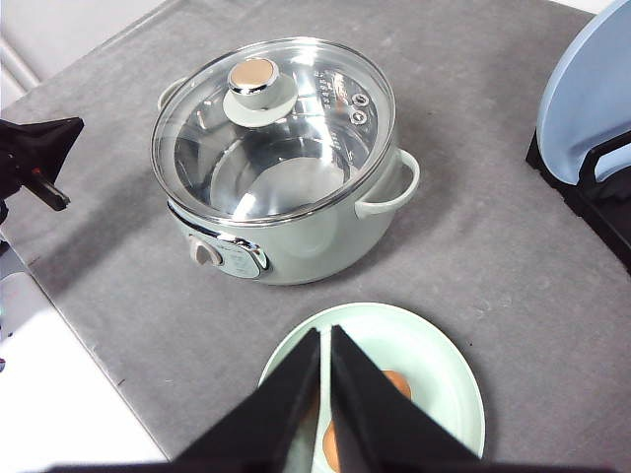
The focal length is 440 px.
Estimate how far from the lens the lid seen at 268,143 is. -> Around 548 millimetres
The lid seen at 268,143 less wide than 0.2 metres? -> No
